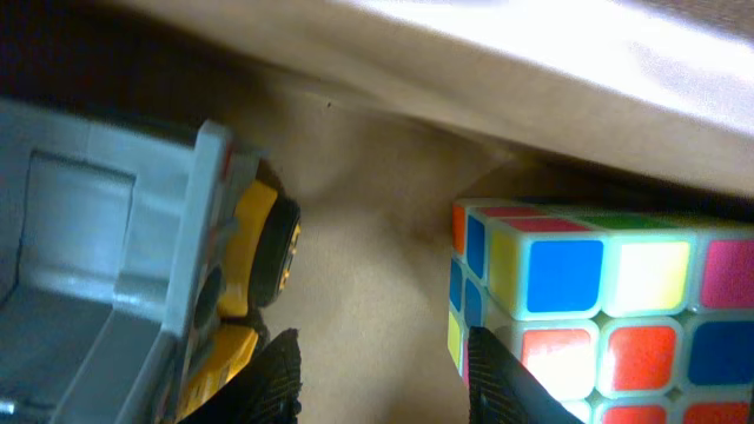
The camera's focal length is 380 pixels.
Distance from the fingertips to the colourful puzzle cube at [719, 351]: 0.085 m.
